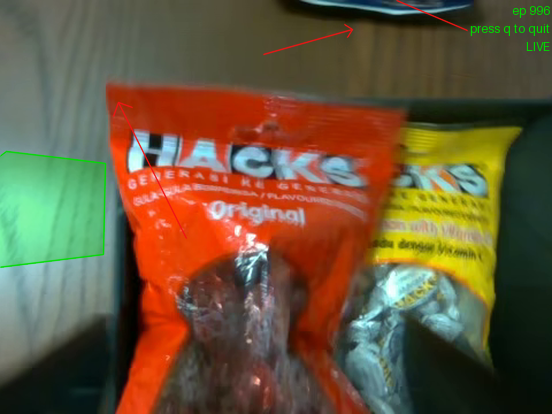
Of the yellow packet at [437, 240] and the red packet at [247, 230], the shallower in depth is the red packet.
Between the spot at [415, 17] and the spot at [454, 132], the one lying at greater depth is the spot at [415, 17].
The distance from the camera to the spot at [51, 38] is 22cm.
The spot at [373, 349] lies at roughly 16cm from the camera.
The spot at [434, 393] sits 8cm from the camera.
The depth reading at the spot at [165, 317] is 12cm.
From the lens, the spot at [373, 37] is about 25cm away.
